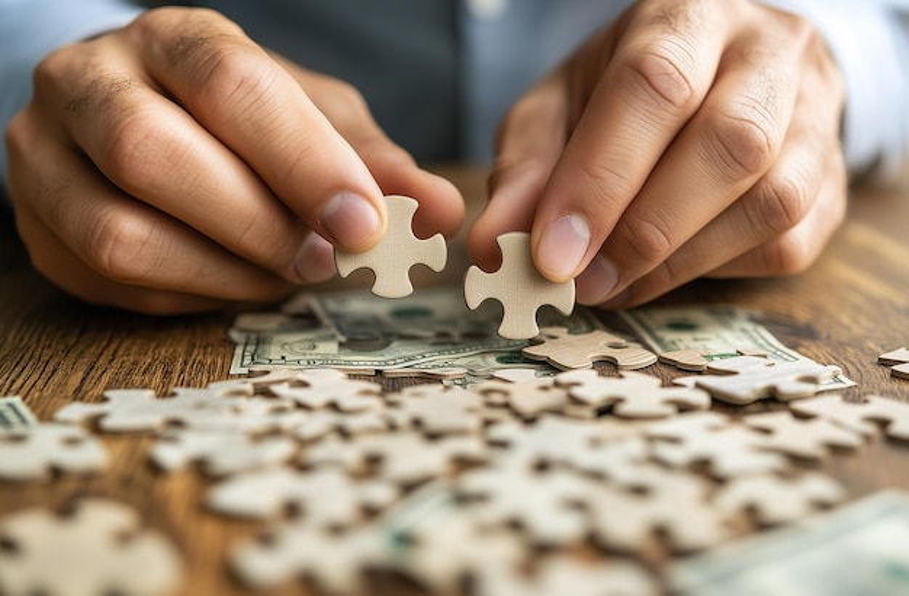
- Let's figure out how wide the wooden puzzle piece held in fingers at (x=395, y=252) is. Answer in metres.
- 0.023 m.
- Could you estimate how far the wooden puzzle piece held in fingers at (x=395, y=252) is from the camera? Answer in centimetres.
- 30.1 cm.
